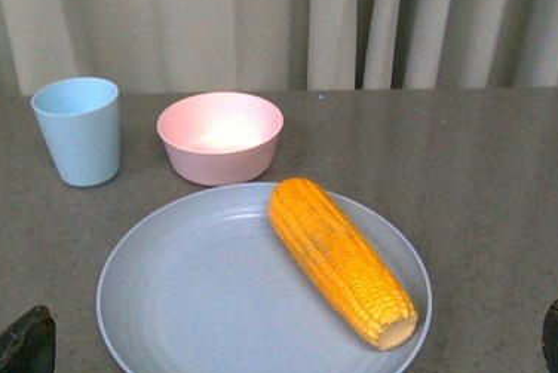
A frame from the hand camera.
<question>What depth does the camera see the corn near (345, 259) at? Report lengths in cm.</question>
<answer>Looks like 39.3 cm.</answer>
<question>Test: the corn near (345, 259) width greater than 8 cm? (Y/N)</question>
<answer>N.</answer>
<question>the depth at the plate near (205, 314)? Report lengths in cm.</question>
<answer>41.1 cm or so.</answer>
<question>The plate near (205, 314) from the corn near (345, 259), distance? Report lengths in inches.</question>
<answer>Looks like 4.1 in.</answer>
